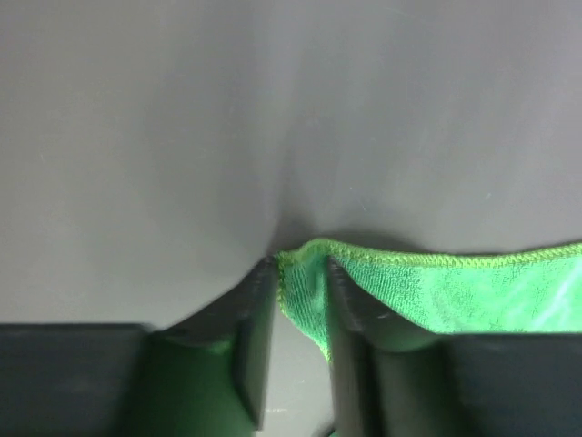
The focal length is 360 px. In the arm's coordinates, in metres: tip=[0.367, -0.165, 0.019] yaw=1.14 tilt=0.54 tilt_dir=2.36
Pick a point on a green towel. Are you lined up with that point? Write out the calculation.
Green towel: pixel (528, 291)
Spot straight below the gripper: (297, 264)
Gap right in the picture ≈ 0.120 m
Gap up in the picture ≈ -0.029 m
Picture right, in the arm's axes = (cos(yaw), sin(yaw)) = (cos(1.14), sin(1.14)) = (0.418, 0.909)
Picture up, in the arm's axes = (-sin(yaw), cos(yaw)) = (-0.909, 0.418)
Move = gap right × picture right + gap up × picture up = 0.120 × (0.418, 0.909) + (-0.029) × (-0.909, 0.418) = (0.077, 0.097) m
Goal = tip + move = (0.367, -0.165) + (0.077, 0.097) = (0.444, -0.068) m
Length of the move = √(0.077² + 0.097²) = 0.124 m
Lined up (within 0.02 m)? 0.124 ≥ 0.02, so no
